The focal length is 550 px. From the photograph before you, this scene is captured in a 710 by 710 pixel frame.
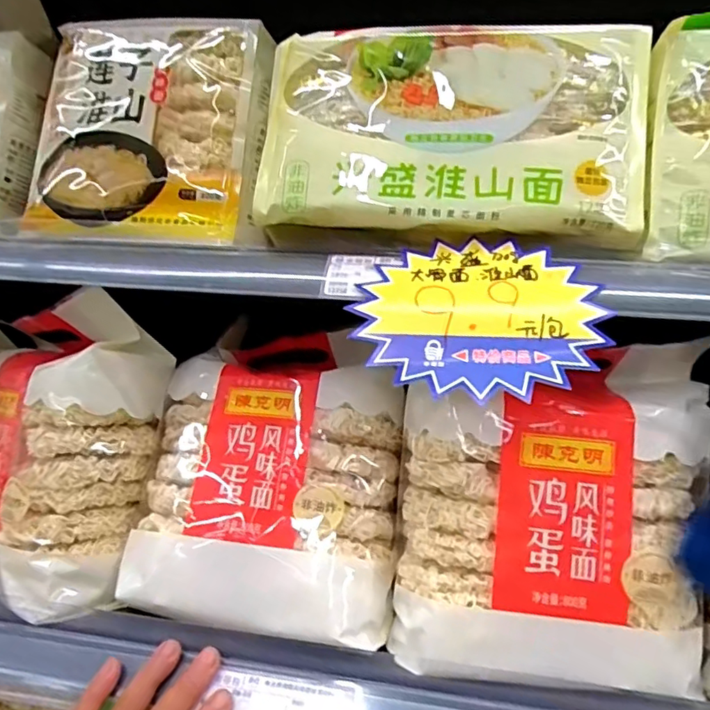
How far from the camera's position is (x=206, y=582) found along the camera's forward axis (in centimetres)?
36.9

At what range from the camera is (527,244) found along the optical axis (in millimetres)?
351

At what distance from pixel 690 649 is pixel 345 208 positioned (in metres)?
0.339

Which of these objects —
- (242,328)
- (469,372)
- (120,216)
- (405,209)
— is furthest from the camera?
(242,328)

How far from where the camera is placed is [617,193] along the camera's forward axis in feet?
1.118

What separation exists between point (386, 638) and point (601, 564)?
0.149m

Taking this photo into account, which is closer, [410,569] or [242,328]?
[410,569]

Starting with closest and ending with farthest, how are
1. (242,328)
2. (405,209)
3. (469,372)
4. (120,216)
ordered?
(469,372), (405,209), (120,216), (242,328)

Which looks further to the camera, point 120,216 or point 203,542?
point 120,216

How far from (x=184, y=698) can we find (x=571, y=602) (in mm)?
236

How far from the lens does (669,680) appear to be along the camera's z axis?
1.060ft

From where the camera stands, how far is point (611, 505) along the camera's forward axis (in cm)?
33.7

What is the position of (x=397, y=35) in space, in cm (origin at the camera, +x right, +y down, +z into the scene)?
(2.8, -20.9, 36.6)

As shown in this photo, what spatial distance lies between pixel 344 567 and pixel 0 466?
281 mm

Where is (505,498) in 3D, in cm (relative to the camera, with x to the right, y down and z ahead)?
(9.3, 8.8, 34.2)

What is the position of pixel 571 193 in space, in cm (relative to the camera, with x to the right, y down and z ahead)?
(13.1, -9.7, 33.8)

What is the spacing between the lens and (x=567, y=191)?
1.109ft

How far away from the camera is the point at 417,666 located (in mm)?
340

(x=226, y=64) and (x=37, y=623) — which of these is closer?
(x=37, y=623)

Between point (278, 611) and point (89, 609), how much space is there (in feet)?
0.454

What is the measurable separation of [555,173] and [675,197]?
3.01 inches

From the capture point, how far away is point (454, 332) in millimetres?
318

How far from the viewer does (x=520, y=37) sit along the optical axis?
35.6cm
